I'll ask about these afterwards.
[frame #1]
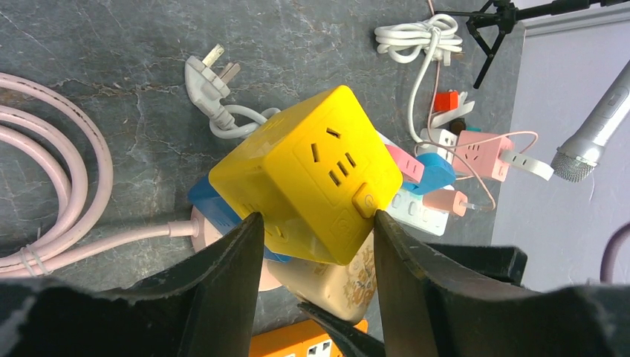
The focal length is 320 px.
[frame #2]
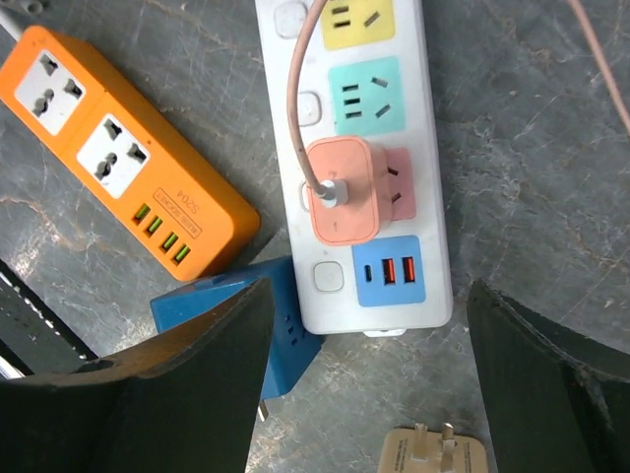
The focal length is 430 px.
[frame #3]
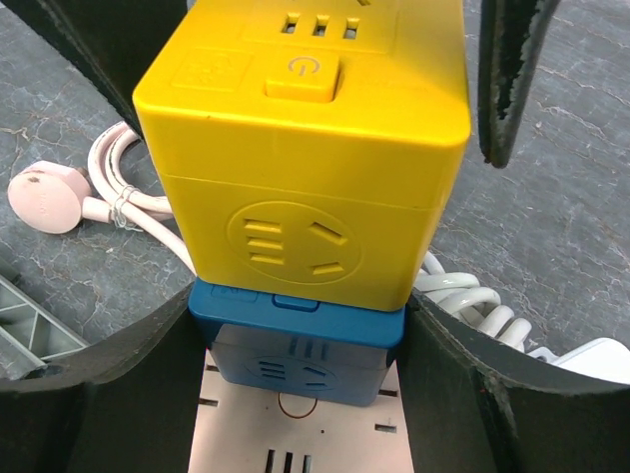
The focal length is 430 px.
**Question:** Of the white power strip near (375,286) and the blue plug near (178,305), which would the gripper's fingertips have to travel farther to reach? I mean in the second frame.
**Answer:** The blue plug

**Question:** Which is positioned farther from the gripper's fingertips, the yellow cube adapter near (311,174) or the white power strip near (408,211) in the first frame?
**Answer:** The white power strip

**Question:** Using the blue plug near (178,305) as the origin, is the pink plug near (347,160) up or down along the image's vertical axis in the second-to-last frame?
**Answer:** Up

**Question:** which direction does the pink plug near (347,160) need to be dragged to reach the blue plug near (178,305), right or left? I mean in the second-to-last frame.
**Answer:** Left

